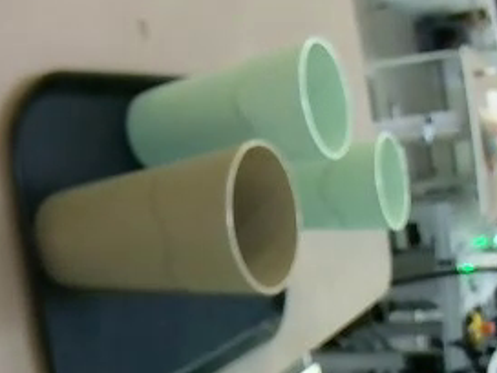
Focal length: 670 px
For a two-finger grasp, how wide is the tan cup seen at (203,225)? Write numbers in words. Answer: Seven centimetres.
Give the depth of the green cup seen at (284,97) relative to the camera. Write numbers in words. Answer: Forty-three centimetres.
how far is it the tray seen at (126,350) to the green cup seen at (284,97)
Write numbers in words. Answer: Twenty-two centimetres.
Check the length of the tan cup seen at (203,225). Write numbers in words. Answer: Seventeen centimetres.
